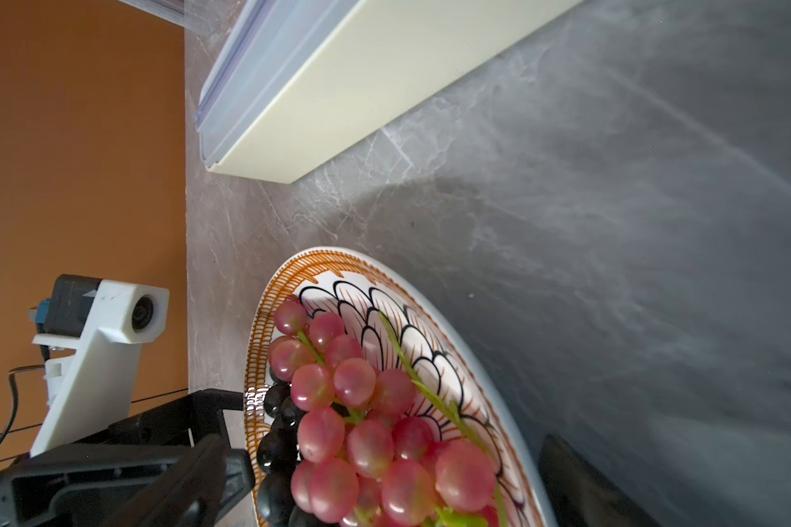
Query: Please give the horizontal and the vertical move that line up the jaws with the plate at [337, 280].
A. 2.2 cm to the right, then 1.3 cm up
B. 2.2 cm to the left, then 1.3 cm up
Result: B.
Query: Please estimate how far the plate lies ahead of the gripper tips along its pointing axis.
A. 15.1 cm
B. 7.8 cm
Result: B.
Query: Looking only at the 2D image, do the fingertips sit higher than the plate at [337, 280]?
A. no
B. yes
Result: A.
